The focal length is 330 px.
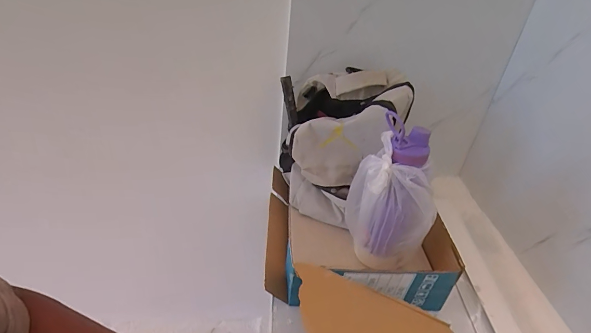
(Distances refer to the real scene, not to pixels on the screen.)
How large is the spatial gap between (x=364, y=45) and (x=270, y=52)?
33.7cm

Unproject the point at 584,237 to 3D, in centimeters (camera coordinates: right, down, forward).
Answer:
(55.9, 13.7, 64.4)

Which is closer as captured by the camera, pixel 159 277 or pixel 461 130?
pixel 461 130

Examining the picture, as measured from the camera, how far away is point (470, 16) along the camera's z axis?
0.83m

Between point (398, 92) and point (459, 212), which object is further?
point (459, 212)

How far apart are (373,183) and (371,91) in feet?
0.88

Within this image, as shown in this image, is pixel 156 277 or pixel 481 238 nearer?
pixel 481 238

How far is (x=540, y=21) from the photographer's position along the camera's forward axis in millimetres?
817

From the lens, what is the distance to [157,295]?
1.24 metres

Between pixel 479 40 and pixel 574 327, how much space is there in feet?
2.23

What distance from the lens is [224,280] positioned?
1.21 m

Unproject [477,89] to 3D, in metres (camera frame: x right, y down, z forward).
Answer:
(0.507, -0.214, 0.930)

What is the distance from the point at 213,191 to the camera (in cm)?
97.0

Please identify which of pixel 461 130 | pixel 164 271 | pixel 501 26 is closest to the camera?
pixel 501 26

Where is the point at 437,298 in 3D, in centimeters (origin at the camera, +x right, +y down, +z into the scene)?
(27.5, 25.7, 64.7)

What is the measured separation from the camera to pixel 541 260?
0.75m

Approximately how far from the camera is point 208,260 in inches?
45.73

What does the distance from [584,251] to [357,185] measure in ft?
1.51

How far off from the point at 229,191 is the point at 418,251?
54.7 cm

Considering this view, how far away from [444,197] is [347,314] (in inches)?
21.19

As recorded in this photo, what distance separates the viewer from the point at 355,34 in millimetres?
862

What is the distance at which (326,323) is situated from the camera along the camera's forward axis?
49.4cm

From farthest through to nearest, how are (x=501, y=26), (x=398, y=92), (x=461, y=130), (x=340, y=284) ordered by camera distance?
1. (x=461, y=130)
2. (x=501, y=26)
3. (x=398, y=92)
4. (x=340, y=284)
